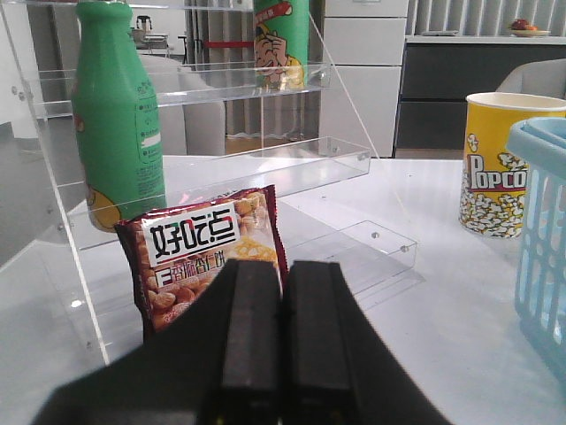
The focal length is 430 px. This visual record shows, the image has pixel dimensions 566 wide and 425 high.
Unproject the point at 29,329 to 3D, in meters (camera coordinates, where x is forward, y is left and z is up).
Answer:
(0.405, 0.235, -0.127)

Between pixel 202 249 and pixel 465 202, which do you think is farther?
pixel 465 202

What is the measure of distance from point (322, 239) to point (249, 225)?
216mm

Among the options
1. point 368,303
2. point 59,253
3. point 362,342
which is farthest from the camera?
point 59,253

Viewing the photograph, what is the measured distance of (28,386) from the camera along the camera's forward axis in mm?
343

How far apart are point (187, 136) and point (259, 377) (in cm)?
161.2

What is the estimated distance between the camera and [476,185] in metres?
0.578

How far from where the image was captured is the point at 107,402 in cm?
6.0

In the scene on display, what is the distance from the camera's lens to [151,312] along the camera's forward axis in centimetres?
33.5

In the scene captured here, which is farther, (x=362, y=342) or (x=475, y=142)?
(x=475, y=142)

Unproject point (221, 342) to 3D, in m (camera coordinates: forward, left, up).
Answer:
(0.079, 0.011, -0.027)

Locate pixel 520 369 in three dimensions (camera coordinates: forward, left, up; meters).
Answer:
(0.363, -0.197, -0.147)

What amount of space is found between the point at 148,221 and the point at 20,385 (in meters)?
0.166

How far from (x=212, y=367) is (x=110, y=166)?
0.309m

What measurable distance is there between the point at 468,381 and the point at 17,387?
35.7 centimetres

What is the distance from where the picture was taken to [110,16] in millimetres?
321

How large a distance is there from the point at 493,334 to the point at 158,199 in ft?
1.073

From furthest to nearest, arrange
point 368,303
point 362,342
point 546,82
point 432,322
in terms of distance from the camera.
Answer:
point 546,82 → point 368,303 → point 432,322 → point 362,342

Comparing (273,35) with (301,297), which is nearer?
(301,297)

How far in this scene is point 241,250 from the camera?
37.7 cm

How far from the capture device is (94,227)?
1.165ft

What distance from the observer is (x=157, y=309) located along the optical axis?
1.102 feet

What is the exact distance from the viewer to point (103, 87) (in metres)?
0.330
